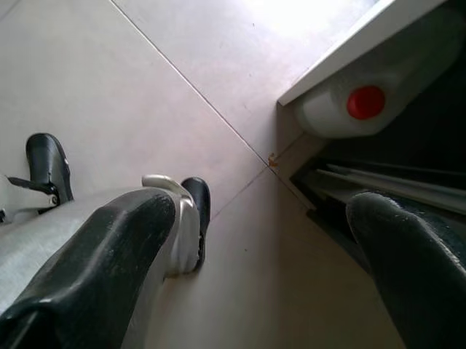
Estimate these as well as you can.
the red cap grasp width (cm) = 4.7
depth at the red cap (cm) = 37.3
